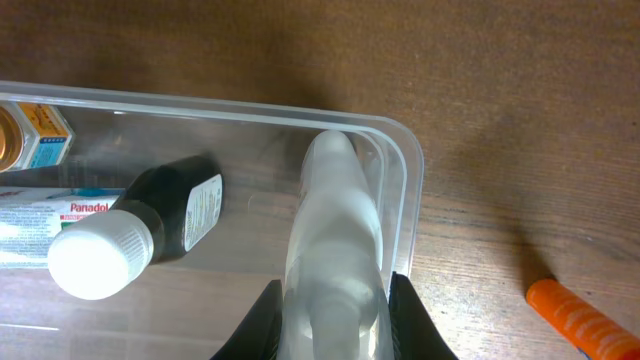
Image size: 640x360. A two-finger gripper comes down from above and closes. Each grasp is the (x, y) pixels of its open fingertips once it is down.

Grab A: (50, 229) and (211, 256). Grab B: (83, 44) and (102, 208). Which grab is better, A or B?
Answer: A

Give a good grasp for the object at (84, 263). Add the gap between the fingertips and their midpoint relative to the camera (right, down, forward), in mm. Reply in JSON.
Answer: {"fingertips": [[124, 157], [151, 301]], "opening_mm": 69, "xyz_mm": [-81, 24, 146]}

